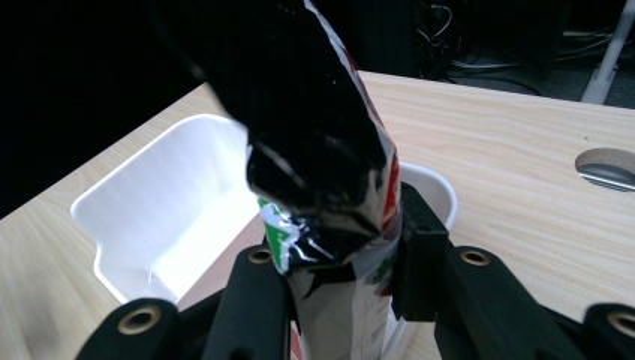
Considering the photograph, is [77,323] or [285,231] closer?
[285,231]

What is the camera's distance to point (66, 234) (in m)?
0.36

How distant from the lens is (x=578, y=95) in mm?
1318

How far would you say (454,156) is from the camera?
0.30 meters

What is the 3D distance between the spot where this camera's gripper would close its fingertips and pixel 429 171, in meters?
0.08

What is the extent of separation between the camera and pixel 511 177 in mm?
271

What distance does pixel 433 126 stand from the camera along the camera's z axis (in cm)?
33.8

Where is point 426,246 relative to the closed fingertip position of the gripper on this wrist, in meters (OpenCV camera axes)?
(0.015, 0.008, -0.042)

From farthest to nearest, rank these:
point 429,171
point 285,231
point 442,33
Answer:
1. point 442,33
2. point 429,171
3. point 285,231

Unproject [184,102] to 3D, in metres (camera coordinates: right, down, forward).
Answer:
(-0.210, -0.122, 0.517)

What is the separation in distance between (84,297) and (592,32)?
217.1 cm

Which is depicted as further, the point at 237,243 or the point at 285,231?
the point at 237,243

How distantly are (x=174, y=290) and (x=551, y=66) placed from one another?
1615 millimetres

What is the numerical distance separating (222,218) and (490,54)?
1.73m

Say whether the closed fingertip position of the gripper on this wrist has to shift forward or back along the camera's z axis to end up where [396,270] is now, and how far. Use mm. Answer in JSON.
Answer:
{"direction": "back", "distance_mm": 36}

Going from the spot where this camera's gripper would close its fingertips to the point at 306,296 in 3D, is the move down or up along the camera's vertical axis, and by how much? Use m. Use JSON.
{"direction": "down", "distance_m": 0.018}

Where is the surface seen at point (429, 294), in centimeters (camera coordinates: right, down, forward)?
(2.6, 2.6, 7.4)

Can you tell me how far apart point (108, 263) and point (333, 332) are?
24.3cm

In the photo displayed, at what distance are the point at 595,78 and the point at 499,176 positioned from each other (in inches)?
57.09

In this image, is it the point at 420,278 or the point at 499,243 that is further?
the point at 499,243

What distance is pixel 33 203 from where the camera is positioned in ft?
1.37

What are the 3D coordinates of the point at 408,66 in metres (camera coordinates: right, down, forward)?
(0.378, -0.468, 1.347)

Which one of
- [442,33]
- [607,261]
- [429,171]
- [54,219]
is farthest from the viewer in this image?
[442,33]

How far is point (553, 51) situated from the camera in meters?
1.27

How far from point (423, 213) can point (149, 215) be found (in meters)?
0.26

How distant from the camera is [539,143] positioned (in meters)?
0.29

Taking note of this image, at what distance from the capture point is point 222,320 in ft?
0.17
